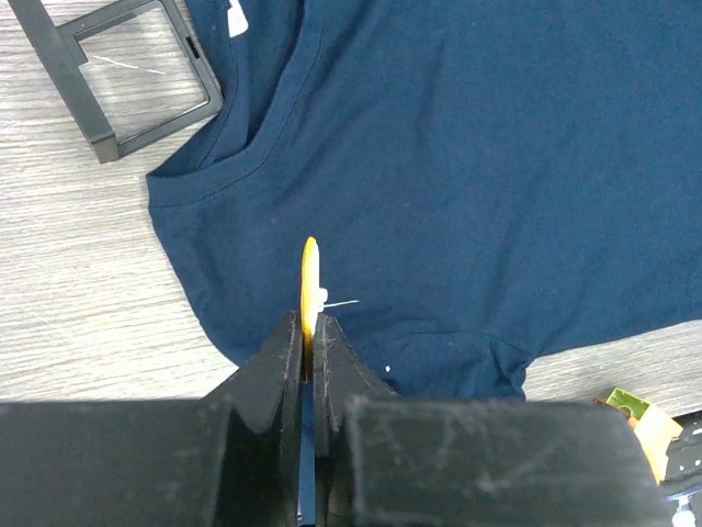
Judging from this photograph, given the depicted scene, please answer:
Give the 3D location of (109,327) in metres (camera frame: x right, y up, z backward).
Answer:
(-0.139, -0.037, -0.261)

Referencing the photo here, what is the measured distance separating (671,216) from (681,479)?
0.742ft

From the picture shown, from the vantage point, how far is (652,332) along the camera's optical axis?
38.7 cm

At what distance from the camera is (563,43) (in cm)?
31.9

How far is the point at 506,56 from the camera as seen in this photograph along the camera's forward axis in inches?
12.11

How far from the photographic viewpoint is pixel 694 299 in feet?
1.275

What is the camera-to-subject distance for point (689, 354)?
40.1cm

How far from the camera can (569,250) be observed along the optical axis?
34.5cm

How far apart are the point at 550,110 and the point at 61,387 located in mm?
350

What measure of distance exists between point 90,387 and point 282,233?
0.143 m

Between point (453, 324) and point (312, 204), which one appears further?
point (453, 324)

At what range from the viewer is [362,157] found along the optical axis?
28.6cm

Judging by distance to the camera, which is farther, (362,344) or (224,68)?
(362,344)

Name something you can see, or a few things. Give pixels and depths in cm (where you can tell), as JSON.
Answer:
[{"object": "clothing", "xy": [508, 165], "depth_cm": 31.9}, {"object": "brooch", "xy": [312, 275]}]

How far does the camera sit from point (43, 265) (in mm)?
246

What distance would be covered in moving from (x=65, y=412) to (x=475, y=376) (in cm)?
32.3

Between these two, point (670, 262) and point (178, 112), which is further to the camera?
point (670, 262)

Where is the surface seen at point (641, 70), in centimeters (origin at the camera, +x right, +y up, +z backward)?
(19.9, 13.3, -34.1)
